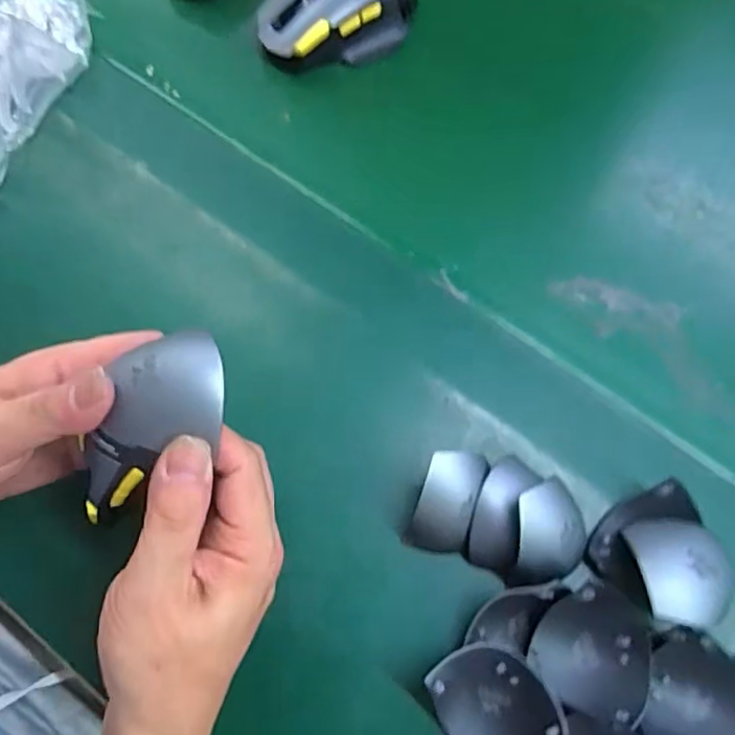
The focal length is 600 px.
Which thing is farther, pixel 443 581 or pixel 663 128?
pixel 663 128

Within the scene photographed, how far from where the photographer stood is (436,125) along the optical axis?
746 mm

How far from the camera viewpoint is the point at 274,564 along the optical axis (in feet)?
0.832

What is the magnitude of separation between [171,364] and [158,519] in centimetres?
6.1

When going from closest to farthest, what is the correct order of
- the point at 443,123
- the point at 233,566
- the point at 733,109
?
the point at 233,566 → the point at 733,109 → the point at 443,123

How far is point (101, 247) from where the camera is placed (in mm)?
425

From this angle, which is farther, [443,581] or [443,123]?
[443,123]

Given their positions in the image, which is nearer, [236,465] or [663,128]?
[236,465]

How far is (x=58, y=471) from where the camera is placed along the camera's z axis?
313mm

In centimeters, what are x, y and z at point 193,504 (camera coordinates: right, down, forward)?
(-6.9, 5.6, 23.3)

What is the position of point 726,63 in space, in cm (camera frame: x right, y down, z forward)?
(32.7, -27.3, 58.7)

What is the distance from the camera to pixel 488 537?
12.24 inches

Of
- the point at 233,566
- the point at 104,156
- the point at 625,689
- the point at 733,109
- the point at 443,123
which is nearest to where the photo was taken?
the point at 233,566

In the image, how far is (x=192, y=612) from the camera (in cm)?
23.1

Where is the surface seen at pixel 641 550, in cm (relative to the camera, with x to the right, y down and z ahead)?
(14.0, 9.6, 30.7)

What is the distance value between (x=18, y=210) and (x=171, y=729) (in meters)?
0.346

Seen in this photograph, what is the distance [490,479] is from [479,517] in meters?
0.021

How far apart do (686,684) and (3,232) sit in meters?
0.483

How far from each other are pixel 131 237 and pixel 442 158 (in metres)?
0.453

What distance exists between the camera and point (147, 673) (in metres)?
0.223

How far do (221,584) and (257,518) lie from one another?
3.0 centimetres

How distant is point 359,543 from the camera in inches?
13.02

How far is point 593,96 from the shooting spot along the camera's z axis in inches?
26.05
